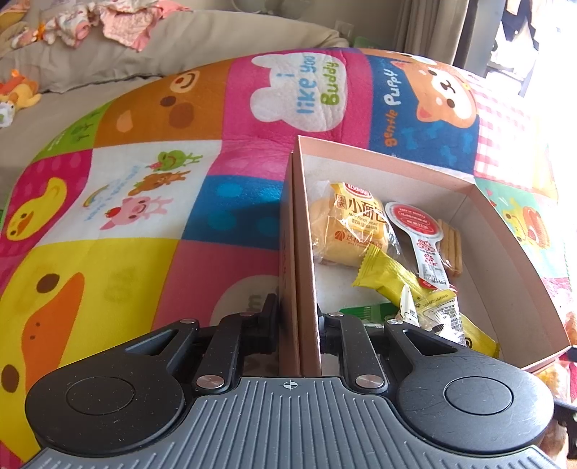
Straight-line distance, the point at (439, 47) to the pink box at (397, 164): 68.3cm.
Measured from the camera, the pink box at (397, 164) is 22.1cm away.
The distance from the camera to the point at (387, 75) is 32.1cm.
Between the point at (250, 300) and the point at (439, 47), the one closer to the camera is the point at (250, 300).
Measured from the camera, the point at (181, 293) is 16.2cm away.
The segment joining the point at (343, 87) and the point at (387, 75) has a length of 7.6cm.
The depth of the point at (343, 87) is 31.9cm.
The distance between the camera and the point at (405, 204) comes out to 24.4cm.
